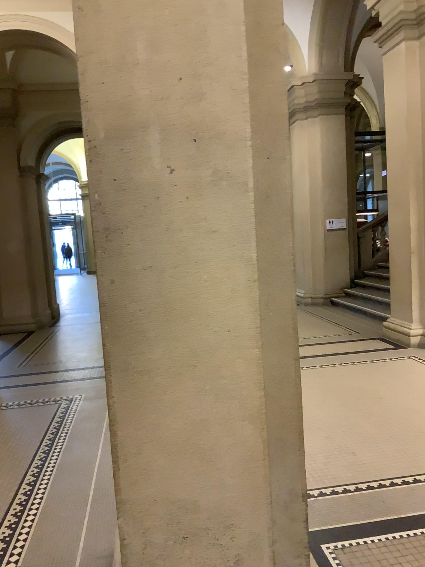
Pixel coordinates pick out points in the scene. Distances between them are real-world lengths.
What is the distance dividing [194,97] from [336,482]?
2.51 meters

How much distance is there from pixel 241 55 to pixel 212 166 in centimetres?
39

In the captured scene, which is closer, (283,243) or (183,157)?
(183,157)

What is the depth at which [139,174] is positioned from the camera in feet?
4.98

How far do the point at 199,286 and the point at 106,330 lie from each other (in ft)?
1.12

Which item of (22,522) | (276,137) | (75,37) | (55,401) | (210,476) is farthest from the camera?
(55,401)

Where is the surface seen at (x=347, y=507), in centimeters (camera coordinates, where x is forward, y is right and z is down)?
(272, 78, 132)

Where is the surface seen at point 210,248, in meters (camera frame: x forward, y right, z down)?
(1.57, 0.00, -0.10)

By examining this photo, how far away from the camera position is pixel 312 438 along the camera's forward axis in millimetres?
3650

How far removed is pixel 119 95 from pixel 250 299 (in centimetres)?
78

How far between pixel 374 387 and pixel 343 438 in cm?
114

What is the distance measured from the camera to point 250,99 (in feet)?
5.49

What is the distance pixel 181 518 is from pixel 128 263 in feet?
2.94

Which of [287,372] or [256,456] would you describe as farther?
[287,372]

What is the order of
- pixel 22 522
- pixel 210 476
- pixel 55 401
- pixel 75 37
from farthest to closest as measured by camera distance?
1. pixel 55 401
2. pixel 22 522
3. pixel 210 476
4. pixel 75 37

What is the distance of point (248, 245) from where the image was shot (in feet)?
5.21

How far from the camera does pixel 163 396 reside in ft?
5.21

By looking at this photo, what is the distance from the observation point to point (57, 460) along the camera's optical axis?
3.54m

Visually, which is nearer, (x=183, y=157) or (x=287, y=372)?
(x=183, y=157)

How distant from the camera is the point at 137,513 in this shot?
1.61 m

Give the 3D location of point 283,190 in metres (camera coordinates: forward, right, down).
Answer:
(1.74, 0.26, -0.32)

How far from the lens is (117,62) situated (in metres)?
1.48

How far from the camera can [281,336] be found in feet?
5.81
